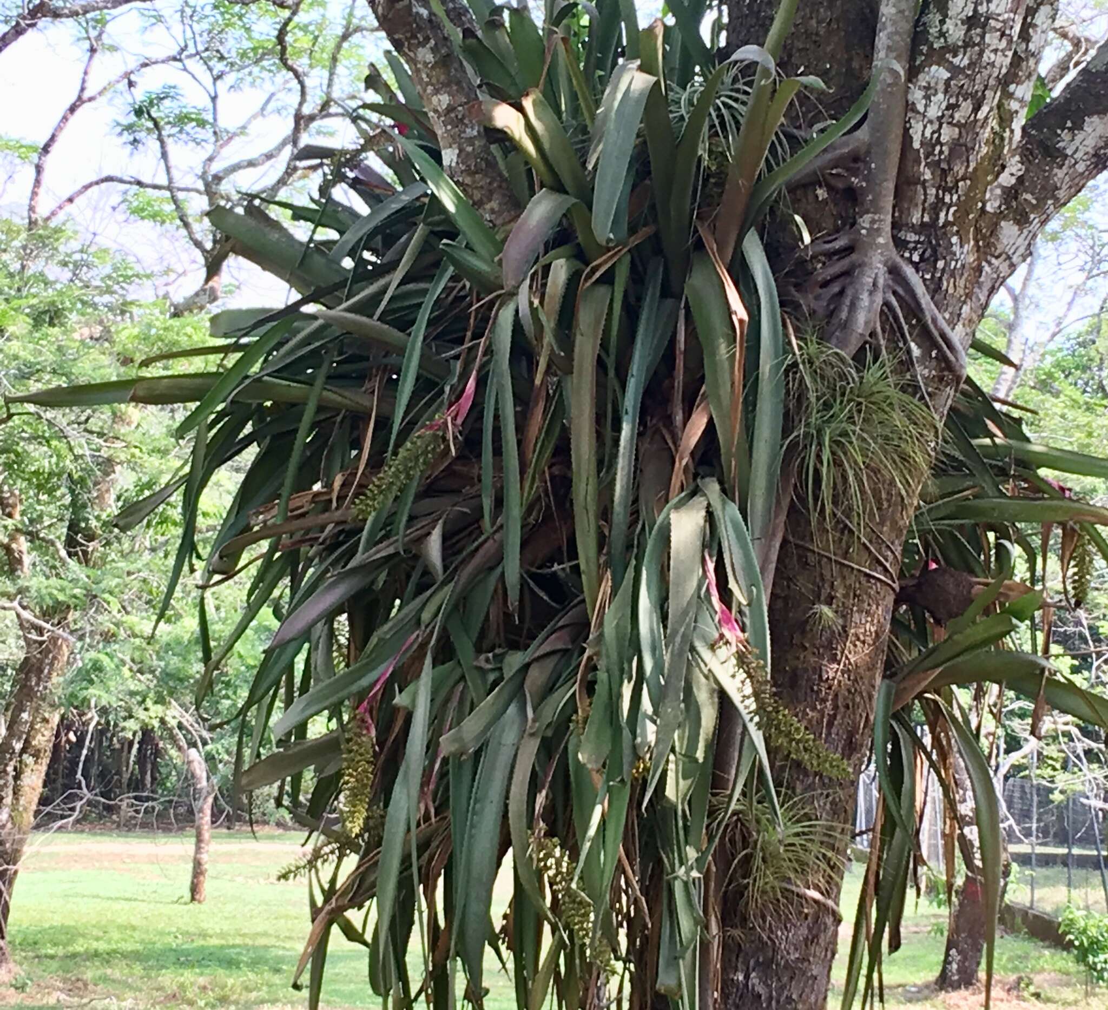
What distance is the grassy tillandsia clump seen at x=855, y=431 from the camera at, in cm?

about 263.0 centimeters

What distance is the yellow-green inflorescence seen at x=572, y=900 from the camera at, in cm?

about 247.1 centimeters

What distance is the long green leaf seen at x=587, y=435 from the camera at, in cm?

about 257.7 centimeters

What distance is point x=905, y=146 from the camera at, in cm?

about 271.5 centimeters

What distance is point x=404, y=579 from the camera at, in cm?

about 285.5 centimeters

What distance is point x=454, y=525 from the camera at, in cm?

about 281.2 centimeters

